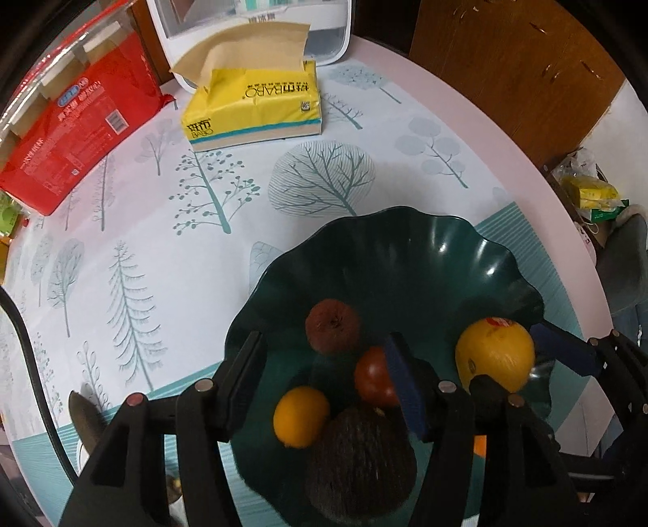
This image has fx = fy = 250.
1. A curtain is lowered over the photo from its top edge. Which of the avocado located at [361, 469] or the wrinkled brown fruit located at [331, 322] gets covered first?
the wrinkled brown fruit
2. If a lamp at the camera lit two equally pale objects, which would get less light, the wrinkled brown fruit located at [331, 322] or the avocado?
the wrinkled brown fruit
